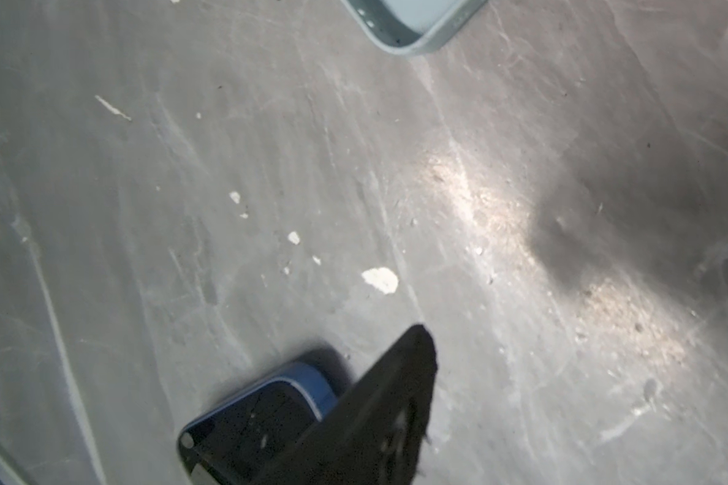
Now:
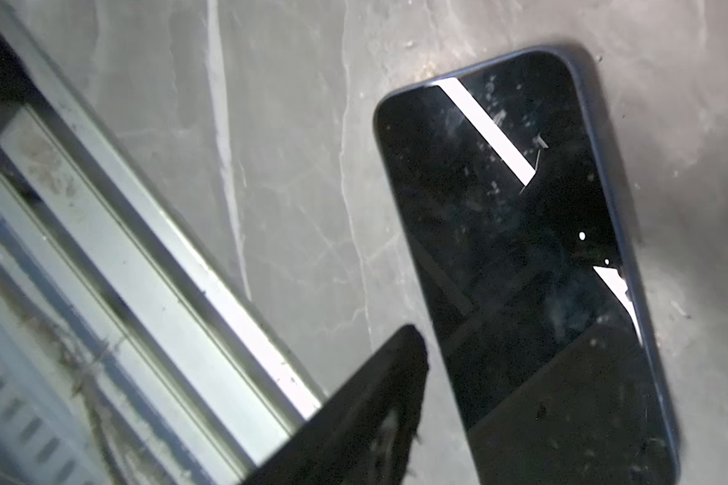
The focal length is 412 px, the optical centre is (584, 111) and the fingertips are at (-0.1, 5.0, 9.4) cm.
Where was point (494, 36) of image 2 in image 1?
[264, 349]
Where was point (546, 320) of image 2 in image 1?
out of view
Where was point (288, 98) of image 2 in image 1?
[132, 422]
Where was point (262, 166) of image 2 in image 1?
[128, 481]
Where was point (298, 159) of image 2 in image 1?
[152, 473]
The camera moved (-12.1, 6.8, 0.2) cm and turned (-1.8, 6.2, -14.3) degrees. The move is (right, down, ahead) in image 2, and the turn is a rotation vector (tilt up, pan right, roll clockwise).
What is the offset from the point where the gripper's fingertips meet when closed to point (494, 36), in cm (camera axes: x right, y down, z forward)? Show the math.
Same point in image 1: (264, 349)
Lens distortion: small
Without the rotation = (264, 349) rotated by (1.8, -6.2, 14.3) degrees = (138, 257)
Shift in x = 138 - 494 = -356 px
Pixels from centre = 138 - 584 = -446 px
Depth = (focal length * move right - pixels from centre * move ahead) / shift = (412 * (-12.1) - (-446) * 0.2) / (-356) = (-4985.2 - (-89.2)) / (-356) = -4896 / (-356) = 13.8 cm
Right of the camera = (x - centre x) * depth / focal length = (494 - 584) * 13.8 / 412 = -3.0 cm
Down from the camera = (y - centre y) * depth / focal length = (36 - 111) * 13.8 / 412 = -2.5 cm
From the fingertips = (right, down, depth) - fingertips = (-3.0, -2.5, 13.8) - (-0.1, 5.0, 9.4) = (-2.9, -7.5, 4.4) cm
Would closing now pinch that exact spot? no
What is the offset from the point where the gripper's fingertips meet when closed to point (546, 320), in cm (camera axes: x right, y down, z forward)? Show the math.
Same point in image 1: out of view, so can't triangulate
Depth by eye: about 13.9 cm
Right of the camera: about -1.3 cm
Down from the camera: about 6.7 cm
From the fingertips = (right, down, depth) - fingertips = (-1.3, 6.7, 13.9) - (-0.1, 5.0, 9.4) = (-1.2, 1.7, 4.5) cm
Would closing now pinch that exact spot? no
